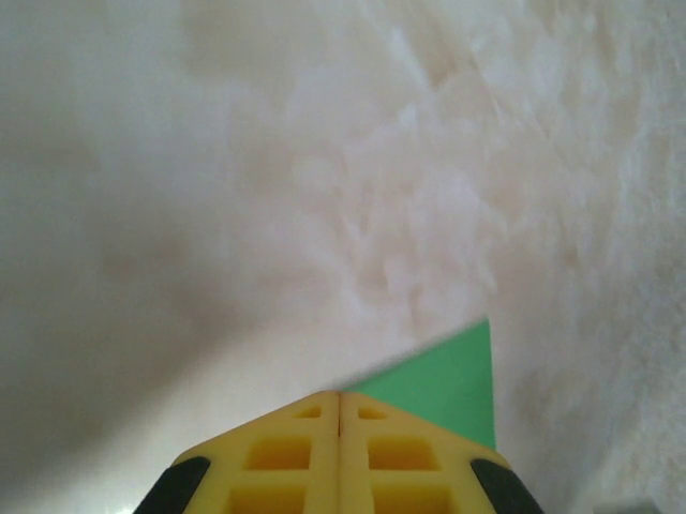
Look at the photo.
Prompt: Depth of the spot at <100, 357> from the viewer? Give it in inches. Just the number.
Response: 3.6

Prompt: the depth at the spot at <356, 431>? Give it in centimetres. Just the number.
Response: 7.3

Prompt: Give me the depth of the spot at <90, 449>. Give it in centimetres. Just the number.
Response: 9.0

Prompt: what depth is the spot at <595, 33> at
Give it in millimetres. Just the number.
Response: 238

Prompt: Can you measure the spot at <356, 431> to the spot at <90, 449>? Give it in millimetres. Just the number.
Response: 61

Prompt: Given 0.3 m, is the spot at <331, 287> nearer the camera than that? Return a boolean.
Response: True

